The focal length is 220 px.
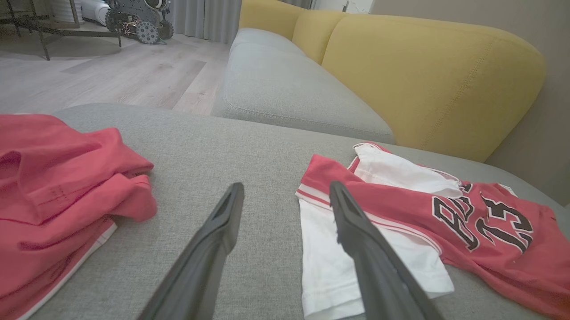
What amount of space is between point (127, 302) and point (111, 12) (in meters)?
3.054

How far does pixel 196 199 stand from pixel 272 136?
18.8 cm

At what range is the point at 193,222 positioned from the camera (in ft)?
0.641

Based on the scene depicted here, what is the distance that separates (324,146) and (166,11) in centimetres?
294.9

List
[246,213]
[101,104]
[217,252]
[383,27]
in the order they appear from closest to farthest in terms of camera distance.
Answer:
[217,252] → [246,213] → [101,104] → [383,27]

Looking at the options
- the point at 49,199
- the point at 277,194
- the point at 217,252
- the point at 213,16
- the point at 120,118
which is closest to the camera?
the point at 217,252

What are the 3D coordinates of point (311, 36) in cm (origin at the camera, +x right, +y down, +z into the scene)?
(21.4, -107.3, 172.8)

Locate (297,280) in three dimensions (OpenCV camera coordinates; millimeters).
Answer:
(10, 90, 176)

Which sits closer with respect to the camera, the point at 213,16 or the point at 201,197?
the point at 201,197

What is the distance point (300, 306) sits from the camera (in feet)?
0.532

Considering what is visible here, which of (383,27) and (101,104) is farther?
(383,27)

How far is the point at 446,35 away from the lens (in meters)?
0.617

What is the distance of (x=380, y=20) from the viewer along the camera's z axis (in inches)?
38.11

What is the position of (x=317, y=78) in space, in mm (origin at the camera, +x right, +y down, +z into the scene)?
(133, -376, 889)

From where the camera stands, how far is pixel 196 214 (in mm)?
202

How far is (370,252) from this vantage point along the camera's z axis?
68 millimetres

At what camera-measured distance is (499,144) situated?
68.7cm

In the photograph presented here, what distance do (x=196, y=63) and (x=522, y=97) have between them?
2162 mm

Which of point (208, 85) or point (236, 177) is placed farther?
point (208, 85)

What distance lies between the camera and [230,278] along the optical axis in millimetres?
165

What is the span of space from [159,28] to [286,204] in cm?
293.5

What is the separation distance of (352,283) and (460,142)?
0.685 metres

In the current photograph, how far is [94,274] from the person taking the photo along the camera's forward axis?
0.478 ft
